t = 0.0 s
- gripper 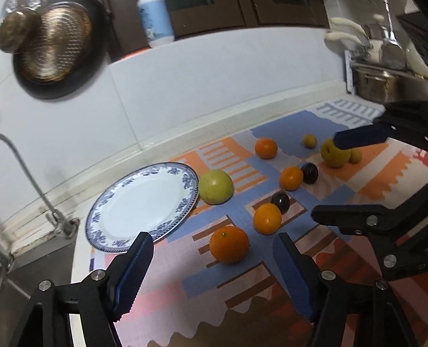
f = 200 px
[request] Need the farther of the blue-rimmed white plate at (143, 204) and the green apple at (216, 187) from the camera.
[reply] blue-rimmed white plate
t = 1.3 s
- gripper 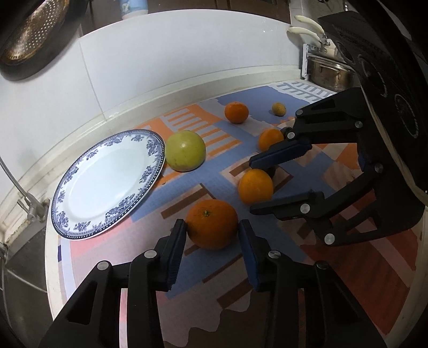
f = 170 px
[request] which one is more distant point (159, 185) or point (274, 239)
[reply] point (159, 185)
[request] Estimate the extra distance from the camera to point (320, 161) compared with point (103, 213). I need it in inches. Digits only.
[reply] 1.0
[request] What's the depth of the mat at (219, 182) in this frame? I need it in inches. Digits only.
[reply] 7.1
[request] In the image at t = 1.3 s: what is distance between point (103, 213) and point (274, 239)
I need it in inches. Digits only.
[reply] 7.2
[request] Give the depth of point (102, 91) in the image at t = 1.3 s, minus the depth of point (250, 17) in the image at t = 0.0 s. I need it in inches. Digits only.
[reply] -7.9
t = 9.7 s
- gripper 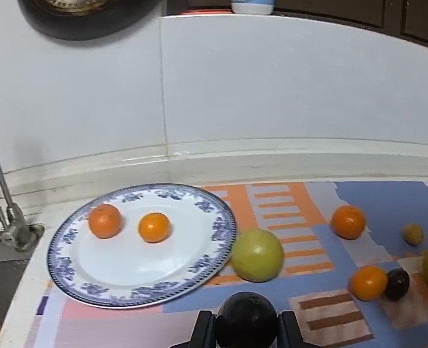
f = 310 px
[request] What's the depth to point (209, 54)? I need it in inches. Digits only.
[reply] 15.4
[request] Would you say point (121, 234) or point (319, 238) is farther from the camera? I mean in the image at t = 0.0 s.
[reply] point (121, 234)
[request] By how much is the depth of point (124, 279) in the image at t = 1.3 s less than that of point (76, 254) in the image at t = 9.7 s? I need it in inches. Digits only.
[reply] 9.7
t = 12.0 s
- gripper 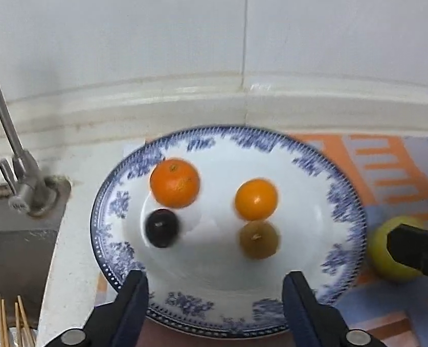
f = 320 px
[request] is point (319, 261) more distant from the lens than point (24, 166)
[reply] no
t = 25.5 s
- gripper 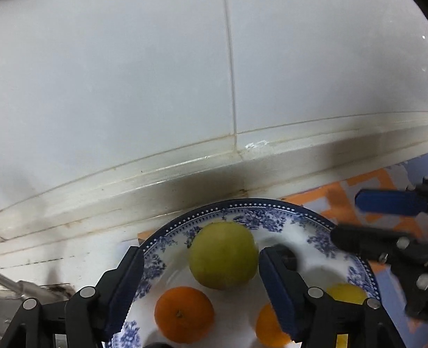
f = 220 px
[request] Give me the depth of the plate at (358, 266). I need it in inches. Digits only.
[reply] 5.4
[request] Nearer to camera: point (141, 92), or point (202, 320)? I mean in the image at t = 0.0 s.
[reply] point (202, 320)
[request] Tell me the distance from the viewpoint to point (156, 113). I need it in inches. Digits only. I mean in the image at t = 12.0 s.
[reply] 12.9
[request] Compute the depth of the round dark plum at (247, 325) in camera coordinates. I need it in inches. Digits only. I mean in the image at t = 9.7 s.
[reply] 3.9
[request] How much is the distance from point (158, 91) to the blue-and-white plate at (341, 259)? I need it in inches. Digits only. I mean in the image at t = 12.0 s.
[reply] 9.5
